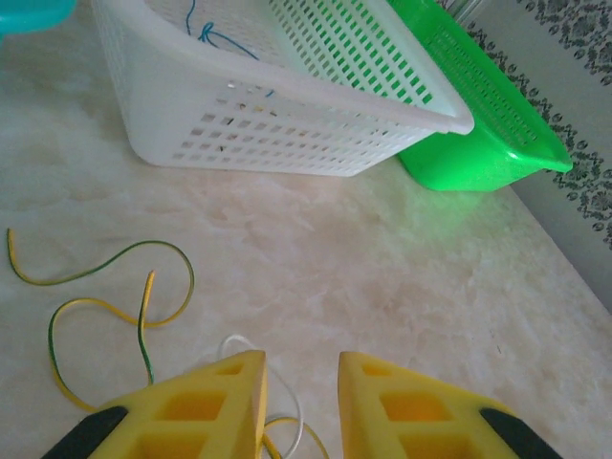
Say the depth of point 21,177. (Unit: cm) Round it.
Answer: 18 cm
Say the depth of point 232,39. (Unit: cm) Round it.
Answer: 36 cm
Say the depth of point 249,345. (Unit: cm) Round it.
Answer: 20 cm
